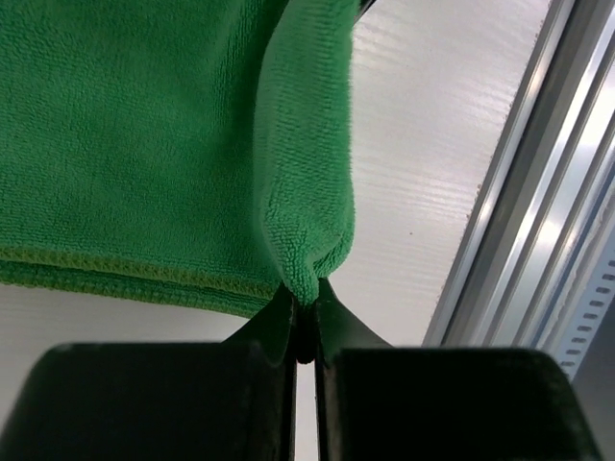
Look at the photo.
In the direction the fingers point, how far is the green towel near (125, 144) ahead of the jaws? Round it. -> 0.03m
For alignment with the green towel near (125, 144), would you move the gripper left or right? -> Left
